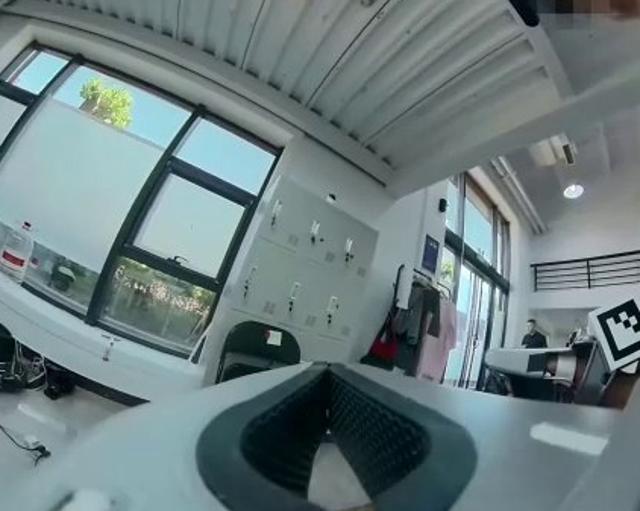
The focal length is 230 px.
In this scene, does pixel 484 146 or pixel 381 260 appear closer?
pixel 484 146

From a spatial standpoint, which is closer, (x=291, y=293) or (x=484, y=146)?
(x=291, y=293)

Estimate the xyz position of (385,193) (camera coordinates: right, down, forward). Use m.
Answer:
(0.770, -0.729, 2.566)

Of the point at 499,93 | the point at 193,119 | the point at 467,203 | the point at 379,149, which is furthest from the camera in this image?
the point at 467,203

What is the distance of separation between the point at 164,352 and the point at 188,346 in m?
0.209

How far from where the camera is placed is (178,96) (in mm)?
1806

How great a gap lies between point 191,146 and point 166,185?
0.472 metres

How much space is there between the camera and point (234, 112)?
193.2 centimetres

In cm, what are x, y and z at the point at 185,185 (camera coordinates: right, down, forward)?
(-119.0, -61.6, 182.2)

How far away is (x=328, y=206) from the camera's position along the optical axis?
5.274 feet

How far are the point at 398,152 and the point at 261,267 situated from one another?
1.938m

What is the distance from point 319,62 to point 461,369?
4.882 meters

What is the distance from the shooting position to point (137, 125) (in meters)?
1.642

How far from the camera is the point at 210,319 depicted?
1.834m

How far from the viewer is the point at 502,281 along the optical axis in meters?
4.652

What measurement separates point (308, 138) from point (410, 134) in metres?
1.012

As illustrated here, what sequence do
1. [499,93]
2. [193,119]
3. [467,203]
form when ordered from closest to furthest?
[499,93] → [193,119] → [467,203]

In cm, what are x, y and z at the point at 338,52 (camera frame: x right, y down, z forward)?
(14.2, -159.4, 143.8)

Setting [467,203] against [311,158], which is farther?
[467,203]

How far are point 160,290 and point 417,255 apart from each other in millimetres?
2747

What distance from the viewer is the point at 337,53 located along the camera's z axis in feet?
4.771

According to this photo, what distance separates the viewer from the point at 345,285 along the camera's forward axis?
159.9 centimetres

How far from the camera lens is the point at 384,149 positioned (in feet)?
7.605
